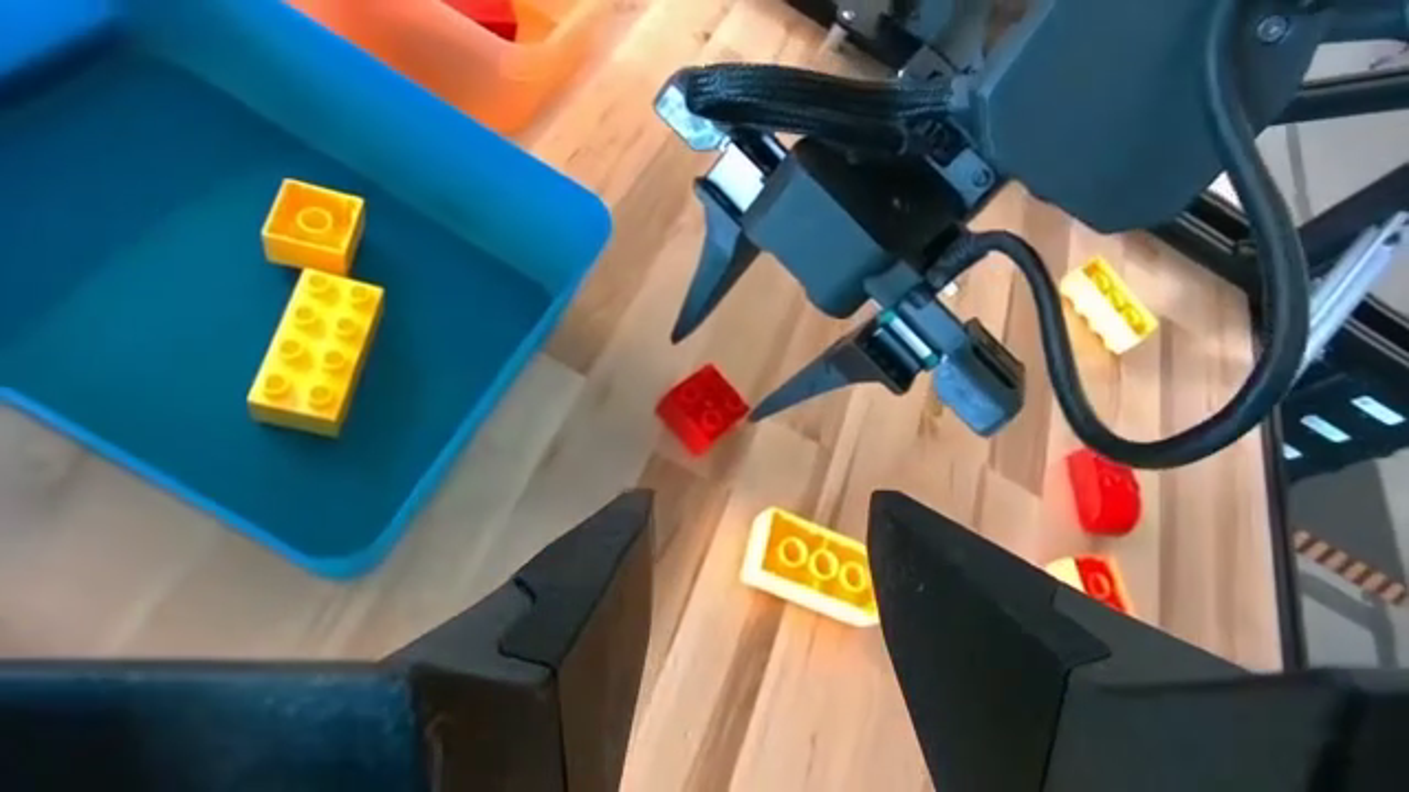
How distant is the red block at (701, 408) from the yellow-orange studded plastic brick at (315, 359)?
16.4 cm
Sanity check: how long is the yellow-orange studded plastic brick at (315, 359) really?
6.6 cm
Wider than 2 cm? I mean the red block at (701, 408). Yes or no?
Yes
Distance of the yellow-orange studded plastic brick at (315, 359) from the lens?
28.2 cm
